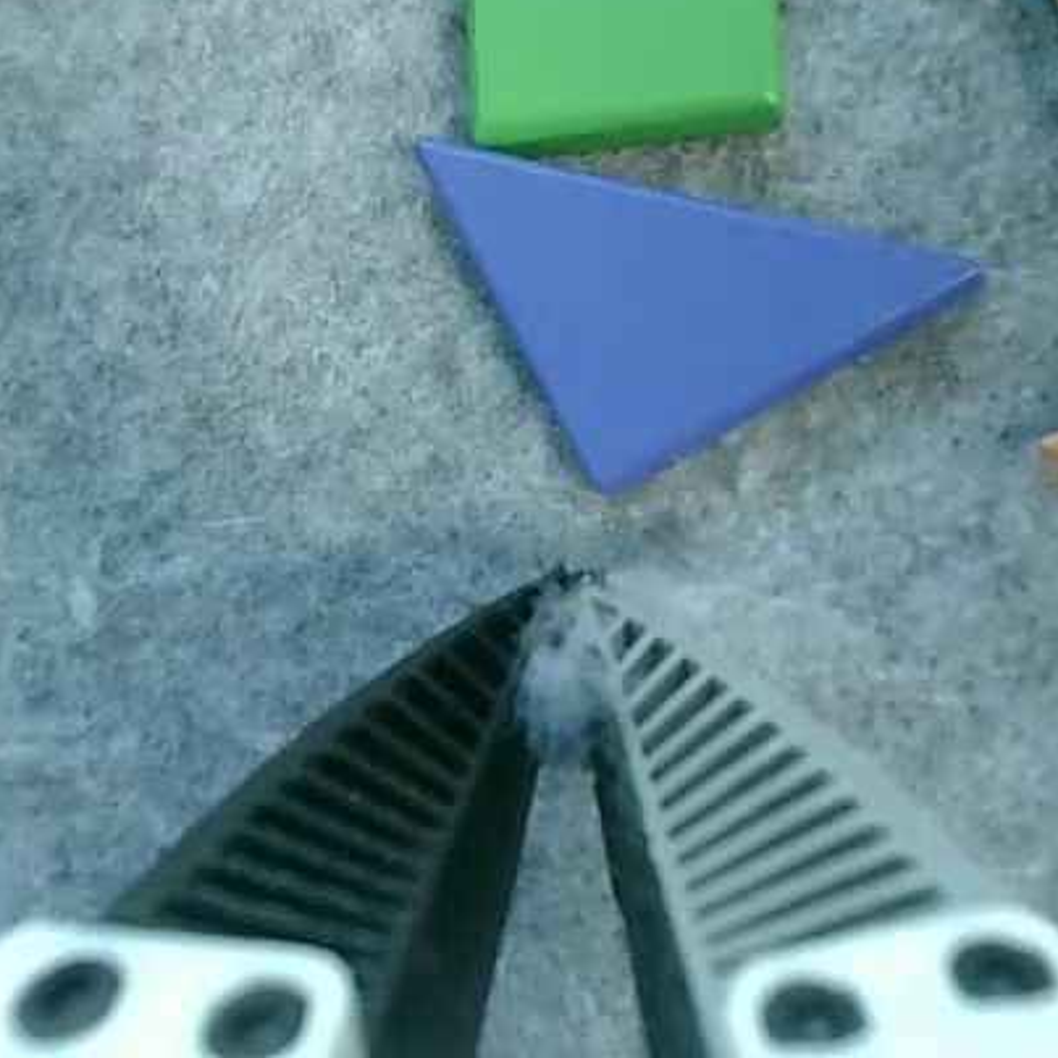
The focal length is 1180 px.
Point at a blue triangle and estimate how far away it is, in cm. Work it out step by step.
Location: (683, 311)
Endpoints: (642, 480), (702, 201)
Size in the image = √((702 - 642)² + (480 - 201)²) = 285 px
Physical size ≈ 3.1 cm
Depth = focal length · physical size / size in the image = 1180 · 3.1 / 285 = 12.8 cm
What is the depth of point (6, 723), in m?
0.147
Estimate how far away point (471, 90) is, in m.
0.134
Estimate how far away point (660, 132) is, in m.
0.132
